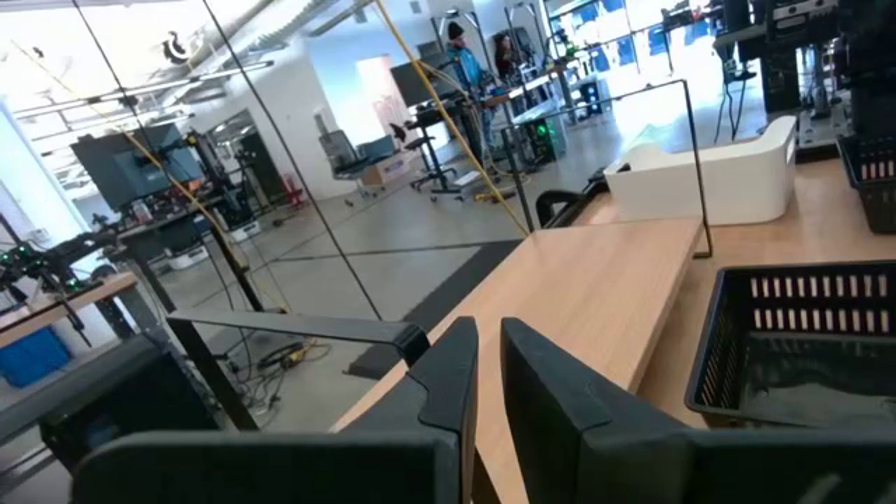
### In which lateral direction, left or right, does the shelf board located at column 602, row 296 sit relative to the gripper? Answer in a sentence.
Compared with the jaws, the shelf board located at column 602, row 296 is off to the right.

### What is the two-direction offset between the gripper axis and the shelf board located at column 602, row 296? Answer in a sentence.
To center the shelf board located at column 602, row 296 on the tool axis, the gripper moves 12.1 cm right and 11.2 cm down.

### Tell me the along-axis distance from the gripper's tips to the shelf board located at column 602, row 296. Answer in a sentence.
Measured along the approach axis, the fingertips are short of the shelf board located at column 602, row 296 by 26.4 cm.

